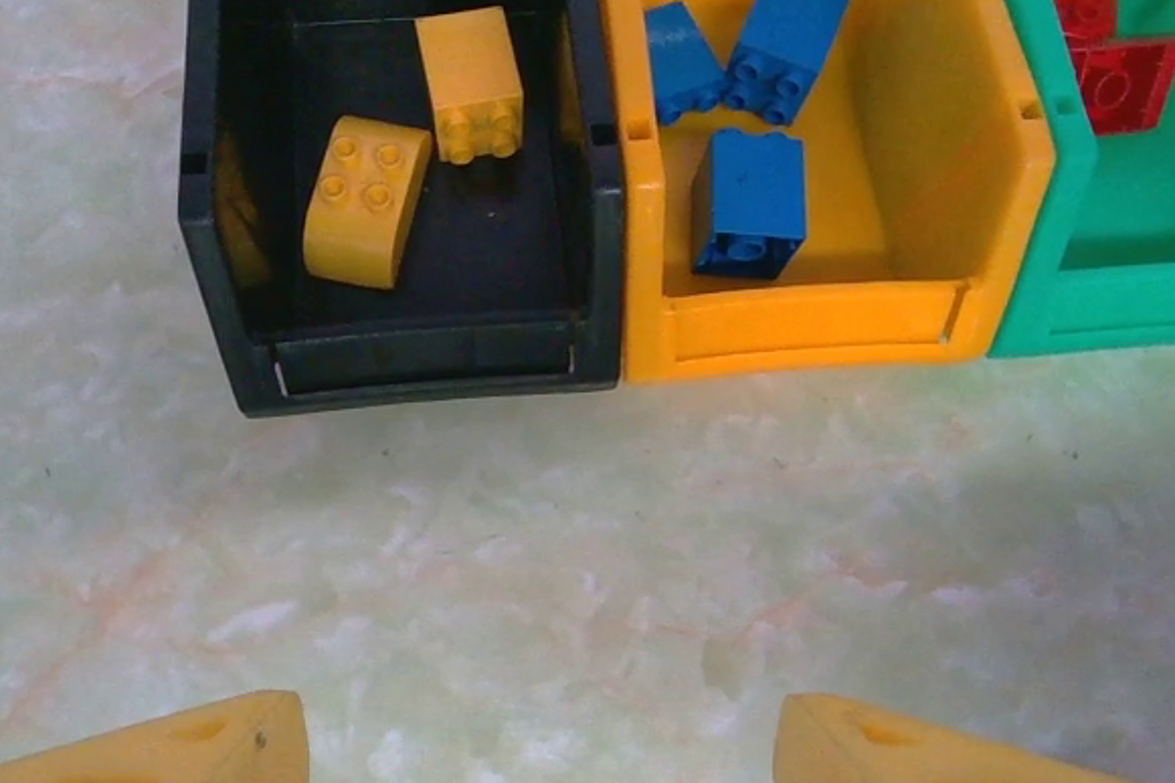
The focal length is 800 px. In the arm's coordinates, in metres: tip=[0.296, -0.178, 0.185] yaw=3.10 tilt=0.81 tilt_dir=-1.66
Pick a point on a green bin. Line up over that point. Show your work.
Green bin: at (1099, 304)
Spot straight below the gripper: (516, 680)
Error right in the image ≈ 0.183 m
Error up in the image ≈ 0.117 m
Image right, in the arm's axes = (cos(yaw), sin(yaw)) = (cos(3.10), sin(3.10)) = (-0.999, 0.042)
Image up, in the arm's axes = (-sin(yaw), cos(yaw)) = (-0.042, -0.999)
Move = error right × image right + error up × image up = 0.183 × (-0.999, 0.042) + 0.117 × (-0.042, -0.999) = (-0.188, -0.109) m
New position = tip + move = (0.296, -0.178) + (-0.188, -0.109) = (0.108, -0.287) m
Distance to move = √((-0.188)² + (-0.109)²) = 0.217 m
Already lined up (within 0.02 m)? 0.217 ≥ 0.02, so no
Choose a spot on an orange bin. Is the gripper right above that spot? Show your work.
Orange bin: at (795, 336)
Spot straight below the gripper: (516, 680)
Error right in the image ≈ 0.085 m
Error up in the image ≈ 0.105 m
Image right, in the arm's axes = (cos(yaw), sin(yaw)) = (cos(3.10), sin(3.10)) = (-0.999, 0.042)
Image up, in the arm's axes = (-sin(yaw), cos(yaw)) = (-0.042, -0.999)
Move = error right × image right + error up × image up = 0.085 × (-0.999, 0.042) + 0.105 × (-0.042, -0.999) = (-0.089, -0.101) m
New position = tip + move = (0.296, -0.178) + (-0.089, -0.101) = (0.207, -0.279) m
Distance to move = √((-0.089)² + (-0.101)²) = 0.135 m
Lined up (within 0.02 m)? 0.135 ≥ 0.02, so no
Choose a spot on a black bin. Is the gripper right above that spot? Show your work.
Black bin: at (399, 367)
Spot straight below the gripper: (516, 680)
Error right in the image ≈ -0.039 m
Error up in the image ≈ 0.091 m
Image right, in the arm's axes = (cos(yaw), sin(yaw)) = (cos(3.10), sin(3.10)) = (-0.999, 0.042)
Image up, in the arm's axes = (-sin(yaw), cos(yaw)) = (-0.042, -0.999)
Move = error right × image right + error up × image up = -0.039 × (-0.999, 0.042) + 0.091 × (-0.042, -0.999) = (0.035, -0.093) m
New position = tip + move = (0.296, -0.178) + (0.035, -0.093) = (0.331, -0.271) m
Distance to move = √(0.035² + (-0.093)²) = 0.099 m
Lined up (within 0.02 m)? 0.099 ≥ 0.02, so no
